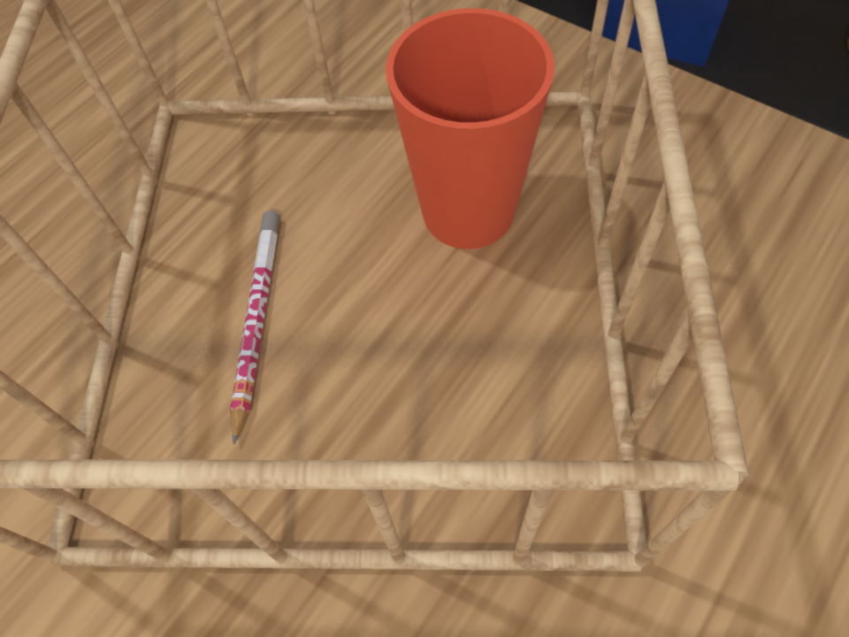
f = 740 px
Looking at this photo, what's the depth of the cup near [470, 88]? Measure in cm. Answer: 33.6
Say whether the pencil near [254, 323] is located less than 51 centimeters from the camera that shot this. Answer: Yes
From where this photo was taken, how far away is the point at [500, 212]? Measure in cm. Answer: 33.9
